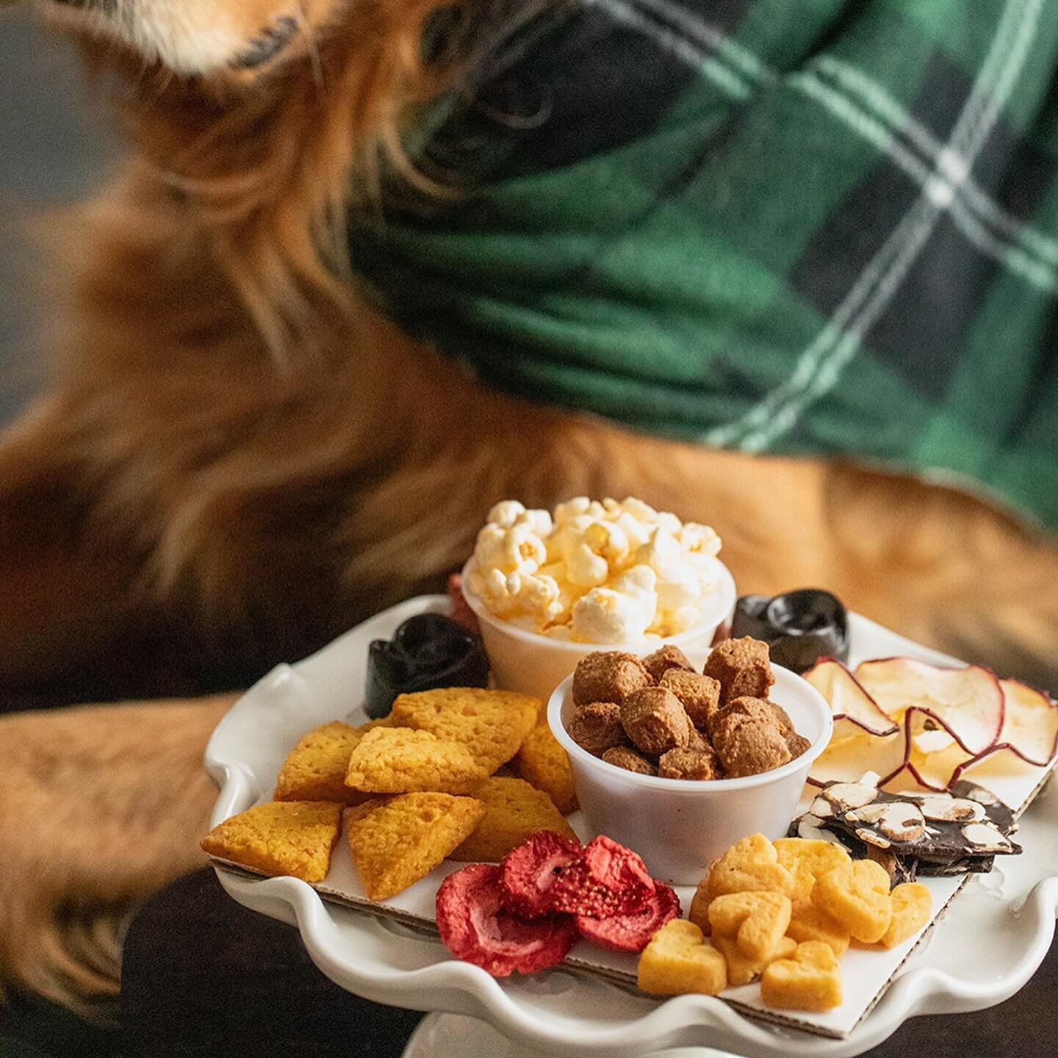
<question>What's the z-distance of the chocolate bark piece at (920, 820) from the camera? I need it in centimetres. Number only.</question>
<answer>49.2</answer>
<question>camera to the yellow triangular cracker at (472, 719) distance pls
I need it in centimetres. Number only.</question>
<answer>53.0</answer>
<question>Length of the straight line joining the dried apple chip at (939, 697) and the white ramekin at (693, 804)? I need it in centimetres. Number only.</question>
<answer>9.8</answer>
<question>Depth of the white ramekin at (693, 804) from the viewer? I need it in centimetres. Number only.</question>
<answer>48.8</answer>
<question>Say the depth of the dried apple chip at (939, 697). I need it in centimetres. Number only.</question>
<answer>55.1</answer>
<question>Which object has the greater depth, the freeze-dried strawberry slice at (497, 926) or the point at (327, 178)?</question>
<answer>point at (327, 178)</answer>
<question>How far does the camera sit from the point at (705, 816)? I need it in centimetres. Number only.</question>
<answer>49.1</answer>
